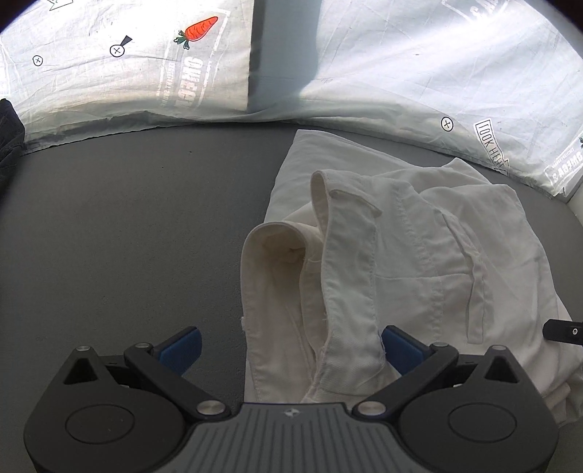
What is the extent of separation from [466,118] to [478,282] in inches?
16.35

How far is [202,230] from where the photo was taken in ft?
0.81

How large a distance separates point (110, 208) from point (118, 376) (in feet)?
0.80

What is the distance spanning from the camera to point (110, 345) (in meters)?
0.17

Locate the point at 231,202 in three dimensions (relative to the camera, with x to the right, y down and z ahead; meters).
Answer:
(-0.060, -0.065, 0.271)

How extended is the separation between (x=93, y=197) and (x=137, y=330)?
0.637 feet

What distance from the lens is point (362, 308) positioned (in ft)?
0.44

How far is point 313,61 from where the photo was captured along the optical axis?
0.30 meters

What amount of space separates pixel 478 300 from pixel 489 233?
8.4 centimetres

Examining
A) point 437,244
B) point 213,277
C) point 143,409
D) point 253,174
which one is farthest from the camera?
point 253,174

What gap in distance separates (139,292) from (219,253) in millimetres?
79

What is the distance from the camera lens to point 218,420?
0.06 m

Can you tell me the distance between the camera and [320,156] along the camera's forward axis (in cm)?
26.9

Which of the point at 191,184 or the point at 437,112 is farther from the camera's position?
the point at 437,112

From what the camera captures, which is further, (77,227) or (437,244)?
(77,227)

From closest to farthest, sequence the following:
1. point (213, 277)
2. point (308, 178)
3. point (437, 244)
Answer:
point (437, 244)
point (213, 277)
point (308, 178)

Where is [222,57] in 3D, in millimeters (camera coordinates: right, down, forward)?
(-95, -293, 291)

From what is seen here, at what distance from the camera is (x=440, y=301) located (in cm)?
15.2

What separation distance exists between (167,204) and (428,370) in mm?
273

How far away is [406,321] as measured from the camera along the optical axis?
0.15m

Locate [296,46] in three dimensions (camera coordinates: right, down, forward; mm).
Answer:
(8, -296, 278)

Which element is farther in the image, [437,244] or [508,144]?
[508,144]

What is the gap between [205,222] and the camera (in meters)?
0.25
